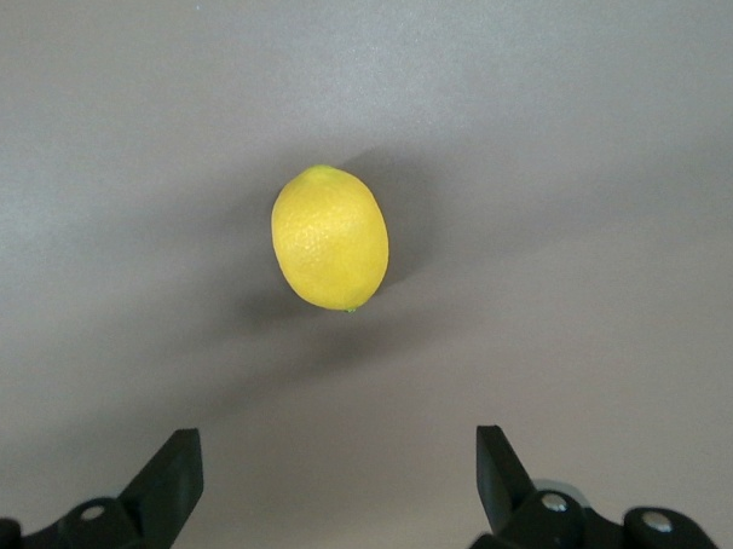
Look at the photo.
Is the lemon still farther away than 0.05 m along the line the tool tip is pointing? Reply YES or NO.
Answer: YES.
how far should the hand go to the side and up or down to be in front of the lemon
Use a full sentence.
Answer: Getting the TCP in line with the lemon takes 0.011 m to the left and 0.068 m up.
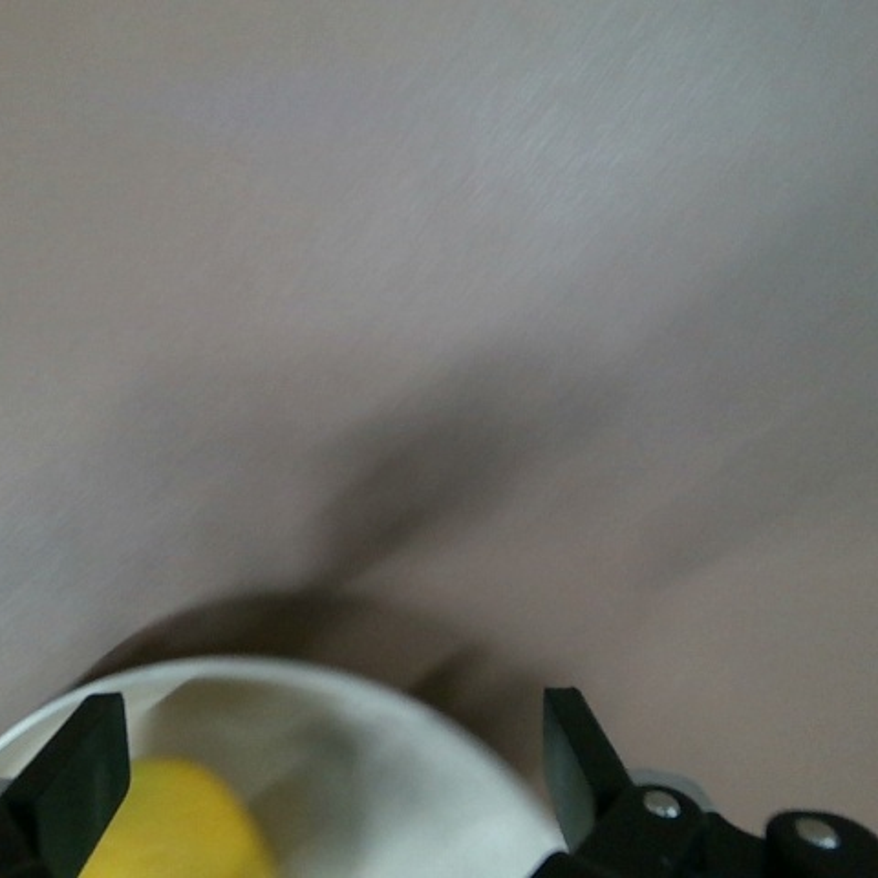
how far should the hand go to the side and up or down to be in front of the lemon
Use a full sentence.
Answer: Getting the TCP in line with the lemon takes 0.041 m to the left and 0.040 m down.
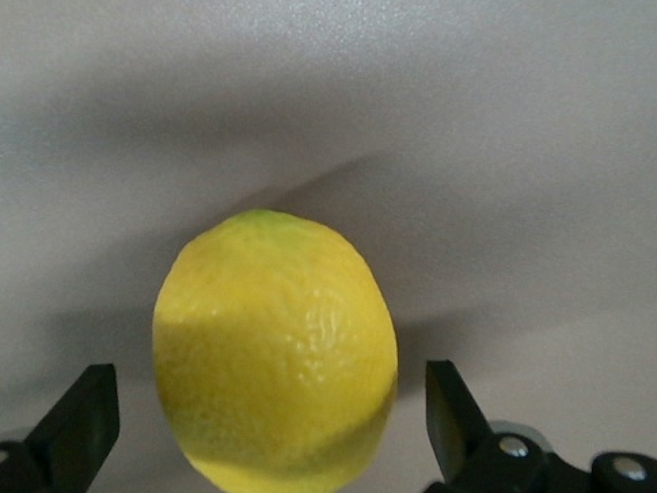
how far should the hand go to the side and up or down to be in front of the lemon
Use a full sentence.
Answer: Getting the TCP in line with the lemon takes 0.003 m to the right and 0.024 m up.
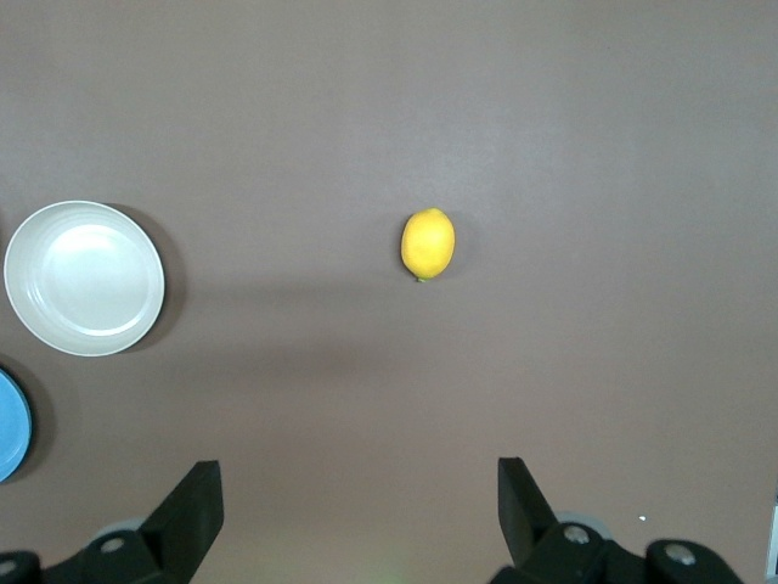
how far should the hand go to the side and up or down to be in front of the lemon
Use a full sentence.
Answer: Getting the TCP in line with the lemon takes 0.058 m to the right and 0.081 m up.
